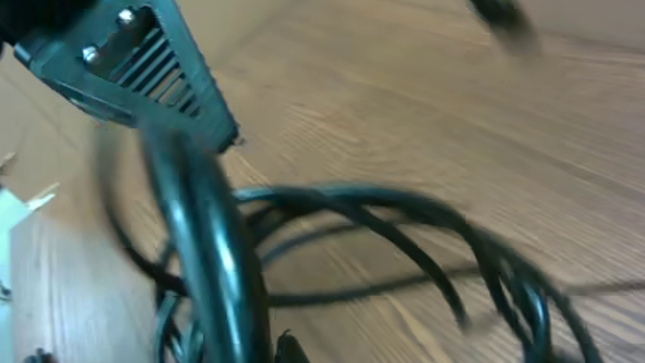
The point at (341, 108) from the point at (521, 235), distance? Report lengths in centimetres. 32.7
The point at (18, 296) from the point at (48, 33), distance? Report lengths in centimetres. 70.2
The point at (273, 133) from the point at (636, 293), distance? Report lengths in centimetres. 48.5
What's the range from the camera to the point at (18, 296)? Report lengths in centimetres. 72.1
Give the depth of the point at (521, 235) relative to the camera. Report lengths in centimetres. 45.5
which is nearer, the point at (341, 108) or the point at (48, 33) point at (48, 33)
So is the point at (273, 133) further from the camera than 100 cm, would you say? no
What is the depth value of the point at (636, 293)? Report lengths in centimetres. 38.7
